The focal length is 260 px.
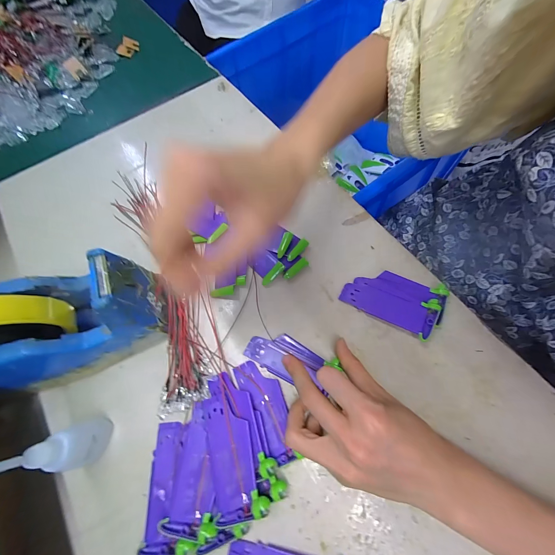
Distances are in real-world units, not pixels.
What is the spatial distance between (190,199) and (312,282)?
0.579ft

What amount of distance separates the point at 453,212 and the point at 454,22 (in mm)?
222

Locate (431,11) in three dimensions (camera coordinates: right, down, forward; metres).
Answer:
(0.121, -0.208, 0.201)

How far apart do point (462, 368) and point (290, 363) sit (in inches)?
6.26

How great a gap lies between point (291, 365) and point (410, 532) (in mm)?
150

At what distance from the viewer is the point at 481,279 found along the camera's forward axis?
0.308 m

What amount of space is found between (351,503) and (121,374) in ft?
0.786

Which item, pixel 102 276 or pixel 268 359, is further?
pixel 268 359

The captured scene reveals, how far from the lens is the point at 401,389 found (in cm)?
23.4

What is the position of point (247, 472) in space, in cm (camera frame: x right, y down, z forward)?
(-2.3, 15.5, 20.4)

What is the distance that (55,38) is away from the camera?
0.439m

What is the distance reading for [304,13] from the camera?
583 mm

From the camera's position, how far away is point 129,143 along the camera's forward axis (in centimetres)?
36.8

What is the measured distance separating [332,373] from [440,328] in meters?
0.129

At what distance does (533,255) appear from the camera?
218 mm

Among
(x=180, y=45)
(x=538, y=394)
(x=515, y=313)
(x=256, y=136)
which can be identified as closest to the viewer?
(x=538, y=394)

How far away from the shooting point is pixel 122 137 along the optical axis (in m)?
0.374

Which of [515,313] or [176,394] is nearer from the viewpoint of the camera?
[176,394]

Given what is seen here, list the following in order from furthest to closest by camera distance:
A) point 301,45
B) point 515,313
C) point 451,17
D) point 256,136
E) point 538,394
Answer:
point 301,45, point 256,136, point 515,313, point 538,394, point 451,17

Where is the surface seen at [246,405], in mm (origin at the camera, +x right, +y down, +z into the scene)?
(-27, 113, 227)

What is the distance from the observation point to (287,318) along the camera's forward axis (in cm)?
27.2

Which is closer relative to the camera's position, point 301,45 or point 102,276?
point 102,276

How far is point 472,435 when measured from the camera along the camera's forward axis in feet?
0.714
